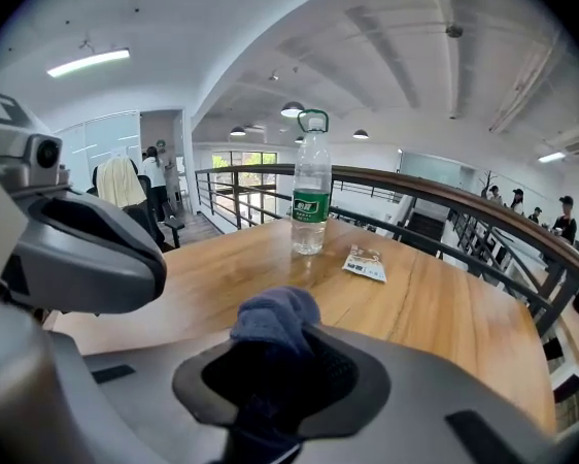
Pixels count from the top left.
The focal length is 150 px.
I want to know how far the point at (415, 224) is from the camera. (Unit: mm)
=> approx. 4127 mm
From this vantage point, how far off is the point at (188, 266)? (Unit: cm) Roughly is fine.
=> approx. 33 cm
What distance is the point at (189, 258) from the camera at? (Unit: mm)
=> approx. 367 mm
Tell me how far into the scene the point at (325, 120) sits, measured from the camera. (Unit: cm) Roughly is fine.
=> approx. 28 cm
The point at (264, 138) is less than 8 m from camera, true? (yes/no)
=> yes
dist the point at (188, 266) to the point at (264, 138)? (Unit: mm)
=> approx. 6005 mm
